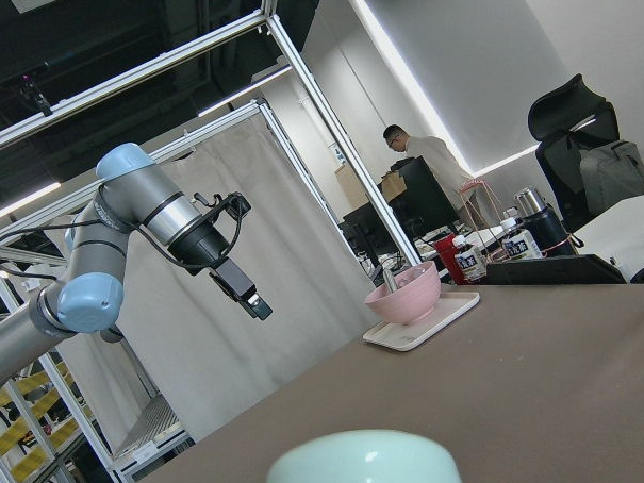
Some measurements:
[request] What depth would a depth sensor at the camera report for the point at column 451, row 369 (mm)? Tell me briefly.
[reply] The camera is 799 mm from the point at column 451, row 369.
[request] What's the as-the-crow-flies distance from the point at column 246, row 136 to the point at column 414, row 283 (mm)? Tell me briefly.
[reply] Estimated: 1150 mm.
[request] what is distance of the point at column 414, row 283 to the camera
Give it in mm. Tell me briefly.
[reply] 1121 mm, roughly.
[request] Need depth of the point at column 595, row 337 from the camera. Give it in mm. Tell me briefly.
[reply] About 636 mm.
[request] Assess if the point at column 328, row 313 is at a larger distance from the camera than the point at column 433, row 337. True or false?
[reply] True
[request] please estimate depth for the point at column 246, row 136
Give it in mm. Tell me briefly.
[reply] Its depth is about 2004 mm.
